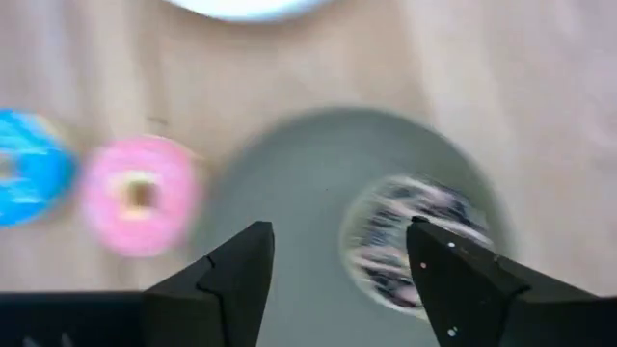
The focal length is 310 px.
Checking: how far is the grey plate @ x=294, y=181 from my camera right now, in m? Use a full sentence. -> Looking through the camera, the grey plate @ x=294, y=181 is about 0.216 meters away.
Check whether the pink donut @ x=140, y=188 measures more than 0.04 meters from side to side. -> yes
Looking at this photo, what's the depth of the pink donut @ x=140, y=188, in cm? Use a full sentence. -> From the viewpoint of this photo, the pink donut @ x=140, y=188 is 20.6 centimeters away.
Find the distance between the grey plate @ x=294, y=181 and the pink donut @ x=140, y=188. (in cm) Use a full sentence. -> The segment joining the grey plate @ x=294, y=181 and the pink donut @ x=140, y=188 has a length of 10.3 centimeters.
